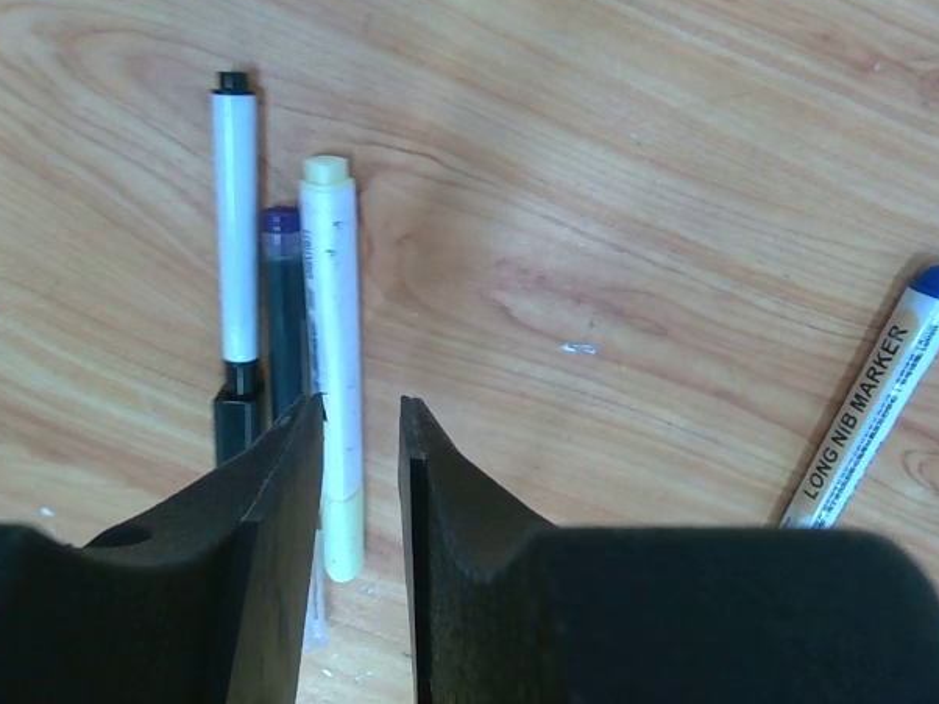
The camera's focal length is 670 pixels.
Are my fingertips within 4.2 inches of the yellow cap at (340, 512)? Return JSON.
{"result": true}

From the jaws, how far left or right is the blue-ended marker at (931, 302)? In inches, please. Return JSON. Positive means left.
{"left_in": -5.4}

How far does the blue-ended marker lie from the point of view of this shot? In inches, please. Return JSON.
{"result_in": 6.2}

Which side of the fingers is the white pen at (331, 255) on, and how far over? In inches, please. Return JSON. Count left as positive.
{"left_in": 0.3}

